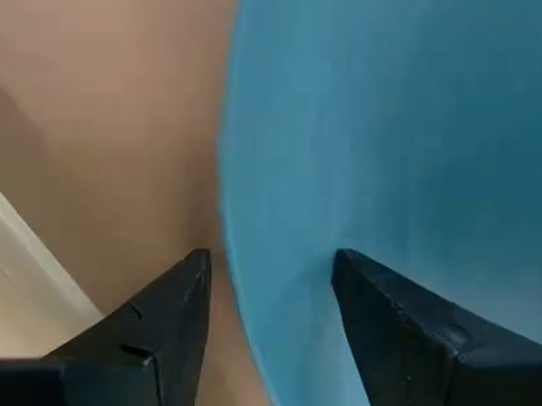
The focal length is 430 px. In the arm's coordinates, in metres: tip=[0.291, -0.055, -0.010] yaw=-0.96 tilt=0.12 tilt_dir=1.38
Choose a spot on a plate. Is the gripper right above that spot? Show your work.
Plate: pixel (443, 142)
Going straight down, the gripper lands at: (285, 277)
Offset right in the picture ≈ 0.036 m
Offset up in the picture ≈ 0.034 m
Picture right, in the arm's axes = (cos(yaw), sin(yaw)) = (cos(-0.96), sin(-0.96)) = (0.574, -0.819)
Picture up, in the arm's axes = (-sin(yaw), cos(yaw)) = (0.819, 0.574)
Move = offset right * picture right + offset up * picture up = 0.036 * (0.574, -0.819) + 0.034 * (0.819, 0.574) = (0.049, -0.010) m
Target = tip + move = (0.291, -0.055) + (0.049, -0.010) = (0.340, -0.065) m
Length of the move = sqrt(0.049^2 + (-0.010)^2) = 0.050 m
Lined up (within 0.02 m)? 0.050 >= 0.02, so no
